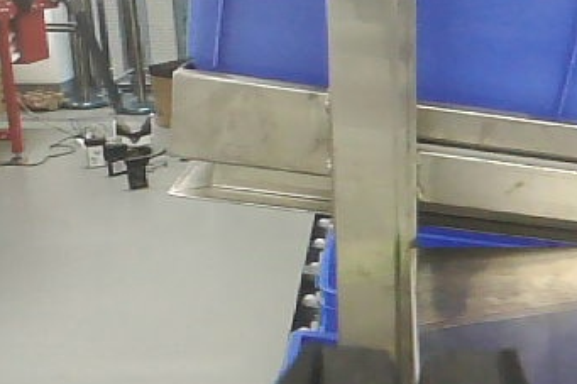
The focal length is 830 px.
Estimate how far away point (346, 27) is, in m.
0.578
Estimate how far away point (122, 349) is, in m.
1.929
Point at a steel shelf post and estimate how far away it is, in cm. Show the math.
Position in the image: (369, 95)
Edge pixels: (330, 126), (415, 125)
Size in the image = sqrt((415 - 330)^2 + (126 - 125)^2) = 85 px
Real size ≈ 6.1 cm
Depth = focal length * real size / size in the image = 830 * 6.1 / 85 = 59.6 cm
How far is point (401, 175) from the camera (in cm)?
61.3
